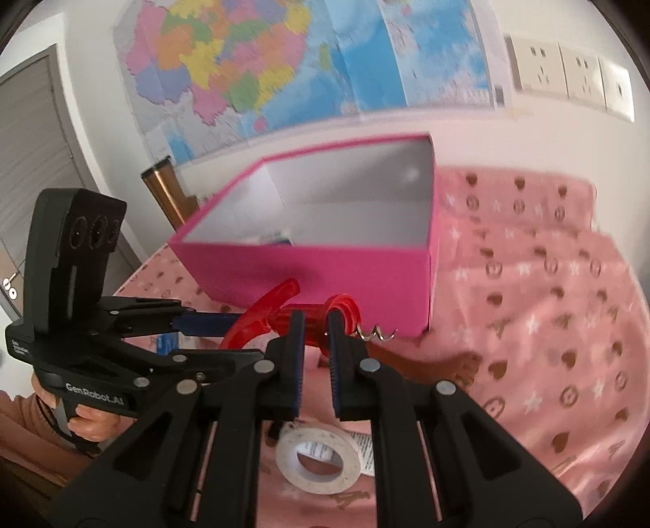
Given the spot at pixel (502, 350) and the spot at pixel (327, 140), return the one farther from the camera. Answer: the spot at pixel (327, 140)
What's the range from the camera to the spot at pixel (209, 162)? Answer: 55.6 cm
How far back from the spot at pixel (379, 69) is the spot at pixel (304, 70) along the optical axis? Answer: 4.3 cm
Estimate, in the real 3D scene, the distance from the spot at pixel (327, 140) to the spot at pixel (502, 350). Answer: 39.0 cm
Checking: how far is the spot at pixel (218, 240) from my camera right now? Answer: 34.9 cm
